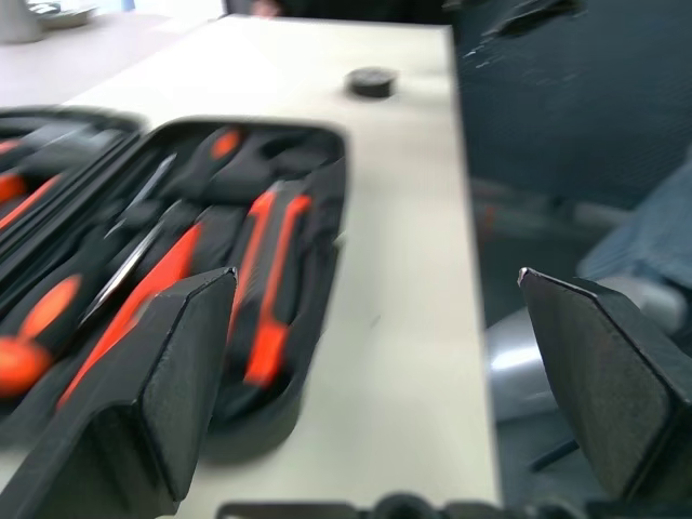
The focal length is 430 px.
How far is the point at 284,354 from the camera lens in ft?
0.52

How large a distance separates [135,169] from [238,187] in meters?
0.07

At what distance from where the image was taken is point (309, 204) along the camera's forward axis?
0.781 feet

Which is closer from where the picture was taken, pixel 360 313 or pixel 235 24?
pixel 360 313

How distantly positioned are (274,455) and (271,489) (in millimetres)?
11

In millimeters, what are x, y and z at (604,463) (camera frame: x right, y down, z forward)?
(43, 34, 71)

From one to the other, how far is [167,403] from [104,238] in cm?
17.5

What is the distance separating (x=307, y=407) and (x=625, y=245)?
1037mm

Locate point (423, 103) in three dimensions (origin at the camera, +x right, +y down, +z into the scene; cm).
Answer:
(7.7, -16.1, 43.5)

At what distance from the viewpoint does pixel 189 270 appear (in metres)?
0.20

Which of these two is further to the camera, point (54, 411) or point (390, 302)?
point (390, 302)

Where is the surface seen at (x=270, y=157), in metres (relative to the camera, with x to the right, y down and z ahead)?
(-0.052, -0.071, 0.291)

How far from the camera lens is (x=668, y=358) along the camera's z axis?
0.06m

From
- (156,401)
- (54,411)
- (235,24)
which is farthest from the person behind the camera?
(235,24)

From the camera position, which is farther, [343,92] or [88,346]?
[343,92]

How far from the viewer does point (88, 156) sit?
0.883 ft

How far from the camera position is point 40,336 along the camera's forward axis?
0.16m

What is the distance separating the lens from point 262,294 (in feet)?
0.61

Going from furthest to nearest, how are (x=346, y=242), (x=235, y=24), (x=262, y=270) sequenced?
(x=235, y=24) > (x=346, y=242) > (x=262, y=270)

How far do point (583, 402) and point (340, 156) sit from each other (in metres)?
0.23

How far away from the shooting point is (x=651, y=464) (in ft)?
0.20

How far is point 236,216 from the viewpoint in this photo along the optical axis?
227mm

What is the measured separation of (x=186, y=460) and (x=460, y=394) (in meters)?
0.12
